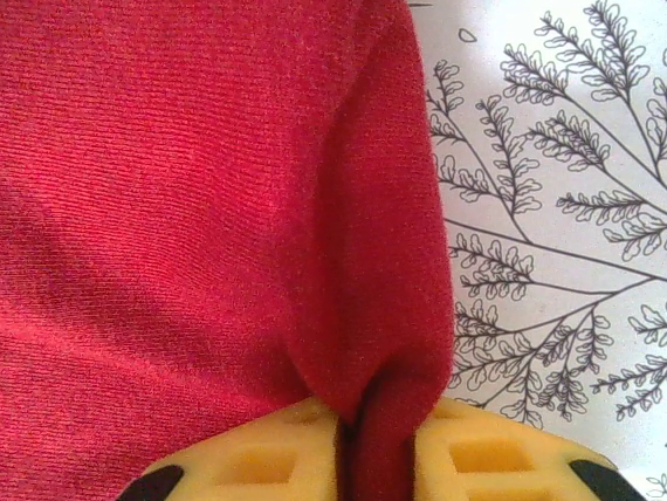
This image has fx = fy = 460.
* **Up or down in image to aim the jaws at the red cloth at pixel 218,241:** up
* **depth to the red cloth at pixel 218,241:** 3.9in
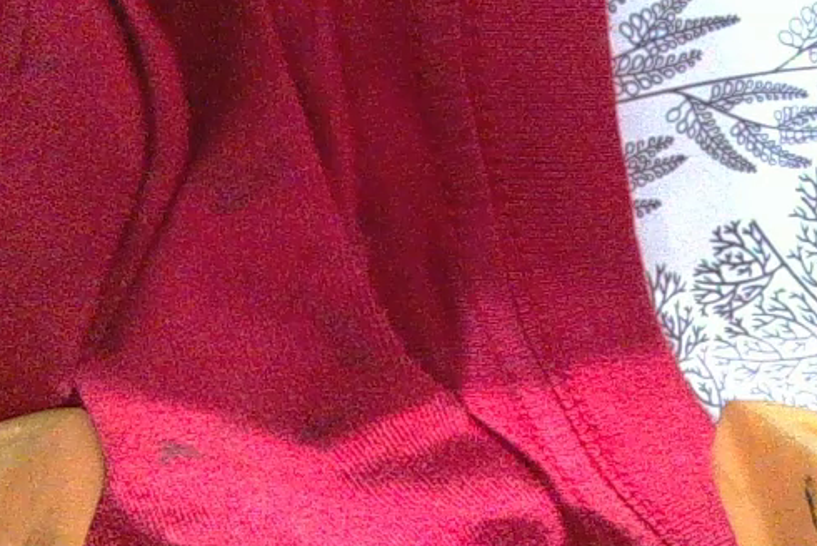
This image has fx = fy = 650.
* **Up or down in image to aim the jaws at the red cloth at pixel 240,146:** up
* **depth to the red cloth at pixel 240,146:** 3.5in
